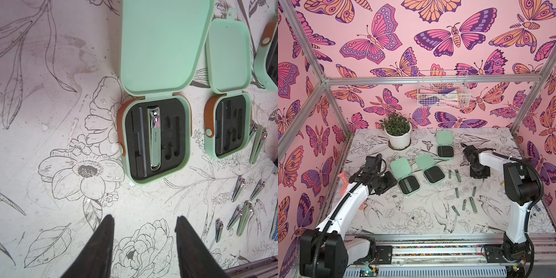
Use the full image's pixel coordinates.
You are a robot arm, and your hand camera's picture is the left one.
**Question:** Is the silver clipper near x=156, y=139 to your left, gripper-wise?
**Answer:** no

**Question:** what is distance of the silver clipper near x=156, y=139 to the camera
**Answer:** around 21.4 cm

